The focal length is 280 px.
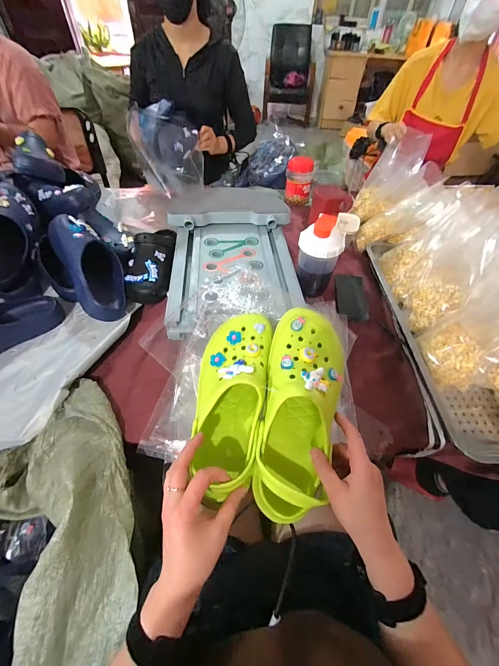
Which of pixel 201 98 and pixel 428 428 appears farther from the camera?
pixel 201 98

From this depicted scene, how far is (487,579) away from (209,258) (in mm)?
1395

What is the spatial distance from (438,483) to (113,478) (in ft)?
3.671

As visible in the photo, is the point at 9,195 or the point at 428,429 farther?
the point at 9,195

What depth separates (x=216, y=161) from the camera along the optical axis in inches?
48.19

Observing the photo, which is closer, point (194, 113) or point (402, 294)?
point (402, 294)

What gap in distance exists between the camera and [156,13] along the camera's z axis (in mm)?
973

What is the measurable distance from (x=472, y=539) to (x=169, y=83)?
81.31 inches

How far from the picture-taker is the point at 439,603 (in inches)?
35.75

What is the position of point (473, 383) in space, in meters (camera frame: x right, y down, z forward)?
(0.437, 0.099, 0.547)

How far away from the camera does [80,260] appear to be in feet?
1.990

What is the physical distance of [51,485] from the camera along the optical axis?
0.455 metres

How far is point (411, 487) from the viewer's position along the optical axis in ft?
3.680

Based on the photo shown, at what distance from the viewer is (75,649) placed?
396mm

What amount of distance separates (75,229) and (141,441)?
1.687 feet

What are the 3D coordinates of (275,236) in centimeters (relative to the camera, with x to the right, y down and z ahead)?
(7.3, -27.2, 79.3)

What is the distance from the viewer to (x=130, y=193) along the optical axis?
3.823 feet

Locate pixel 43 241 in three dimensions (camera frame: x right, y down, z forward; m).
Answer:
(-0.523, -0.231, 0.710)

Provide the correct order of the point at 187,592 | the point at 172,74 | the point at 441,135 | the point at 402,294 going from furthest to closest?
the point at 441,135, the point at 172,74, the point at 402,294, the point at 187,592

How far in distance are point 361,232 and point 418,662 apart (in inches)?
35.36

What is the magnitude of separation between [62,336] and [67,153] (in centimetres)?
116.5

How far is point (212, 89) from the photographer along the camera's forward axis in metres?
1.116

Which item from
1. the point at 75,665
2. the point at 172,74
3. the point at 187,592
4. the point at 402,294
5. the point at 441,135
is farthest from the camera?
the point at 441,135
